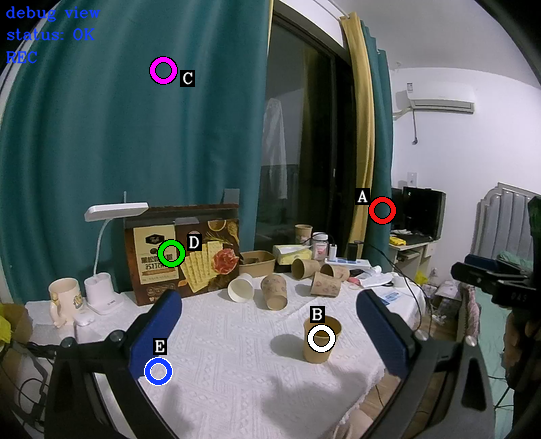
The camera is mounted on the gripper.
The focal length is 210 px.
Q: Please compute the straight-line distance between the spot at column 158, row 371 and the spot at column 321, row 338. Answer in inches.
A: 11.8
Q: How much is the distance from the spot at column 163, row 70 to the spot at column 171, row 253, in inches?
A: 22.0
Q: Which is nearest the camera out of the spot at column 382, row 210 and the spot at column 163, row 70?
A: spot at column 163, row 70
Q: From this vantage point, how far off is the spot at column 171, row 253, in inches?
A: 20.0
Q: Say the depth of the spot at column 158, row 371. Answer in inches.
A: 10.7
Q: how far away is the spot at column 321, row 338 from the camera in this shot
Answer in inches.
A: 12.2
